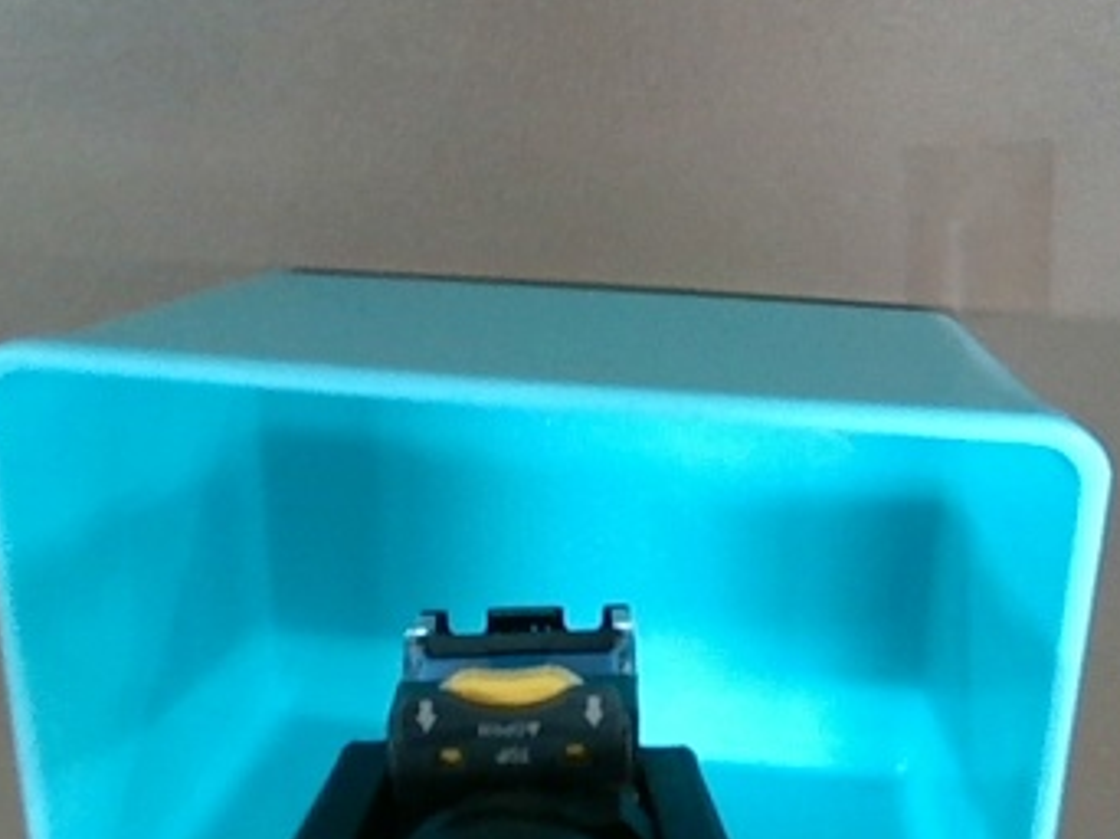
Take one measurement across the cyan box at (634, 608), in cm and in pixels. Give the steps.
True span ≈ 14.3 cm
Edge pixels: (2, 621), (1089, 600)
Apparent span = √((1089 − 2)² + (621 − 600)²) = 1087 px
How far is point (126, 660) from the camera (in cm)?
20.3
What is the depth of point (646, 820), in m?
0.140
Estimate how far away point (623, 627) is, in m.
0.163
